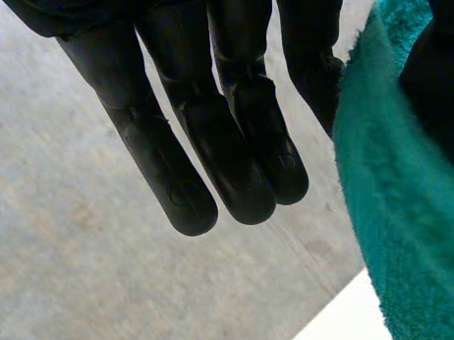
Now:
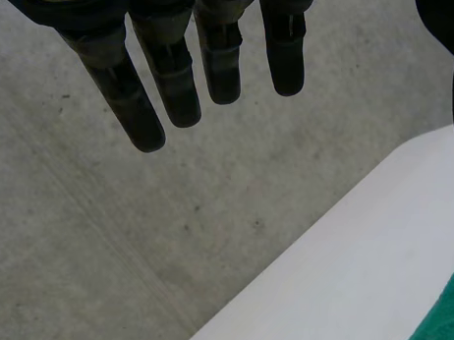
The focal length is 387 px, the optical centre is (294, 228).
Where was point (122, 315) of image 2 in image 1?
[280, 280]
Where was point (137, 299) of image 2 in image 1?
[290, 266]
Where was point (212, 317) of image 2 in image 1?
[349, 283]
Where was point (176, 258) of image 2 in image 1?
[319, 233]
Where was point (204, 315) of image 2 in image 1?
[342, 282]
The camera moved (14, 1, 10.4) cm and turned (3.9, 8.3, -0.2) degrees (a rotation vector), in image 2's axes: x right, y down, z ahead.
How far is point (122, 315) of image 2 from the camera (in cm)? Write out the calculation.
In image 1: (280, 280)
Lens distortion: small
Corrected for the turn = (280, 280) rotated by (-3.9, -8.3, 0.2) degrees = (222, 308)
Parallax in x = 222 - 122 = 100 px
Pixels from centre = 222 - 294 = -72 px
Depth = (focal length * move right - pixels from centre * move ahead) / parallax = (387 * 14 - (-72) * 10.4) / 100 = (5418 - (-748.8)) / 100 = 6166.8 / 100 = 61.7 cm
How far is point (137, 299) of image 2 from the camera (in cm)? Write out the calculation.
In image 1: (290, 266)
Lens distortion: small
Corrected for the turn = (290, 266) rotated by (-3.9, -8.3, 0.2) degrees = (233, 293)
Parallax in x = 233 - 137 = 96 px
Pixels from centre = 233 - 294 = -61 px
Depth = (focal length * move right - pixels from centre * move ahead) / parallax = (387 * 14 - (-61) * 10.4) / 96 = (5418 - (-634.4)) / 96 = 6052.4 / 96 = 63.0 cm
